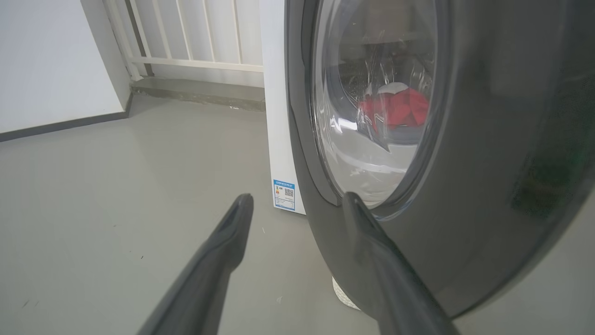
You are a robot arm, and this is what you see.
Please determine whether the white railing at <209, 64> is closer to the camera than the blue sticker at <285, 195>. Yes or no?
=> no
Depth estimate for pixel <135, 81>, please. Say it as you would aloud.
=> one hundred forty-nine centimetres
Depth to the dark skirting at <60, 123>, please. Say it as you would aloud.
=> one hundred seventeen centimetres
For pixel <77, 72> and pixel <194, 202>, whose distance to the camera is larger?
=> pixel <77, 72>
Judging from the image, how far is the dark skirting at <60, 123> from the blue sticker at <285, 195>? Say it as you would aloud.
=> one hundred thirty-nine centimetres
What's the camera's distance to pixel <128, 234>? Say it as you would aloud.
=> sixty-eight centimetres
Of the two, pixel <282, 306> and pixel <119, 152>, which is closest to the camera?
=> pixel <282, 306>
